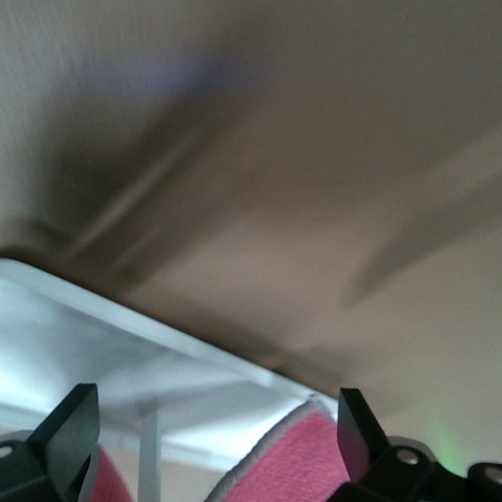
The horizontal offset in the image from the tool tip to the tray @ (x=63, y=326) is 61 millimetres to the left.
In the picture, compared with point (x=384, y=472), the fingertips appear higher.
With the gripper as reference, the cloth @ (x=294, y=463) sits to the right.
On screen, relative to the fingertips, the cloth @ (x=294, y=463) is lower.
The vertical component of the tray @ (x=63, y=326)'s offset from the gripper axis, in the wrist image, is 35 millimetres up.
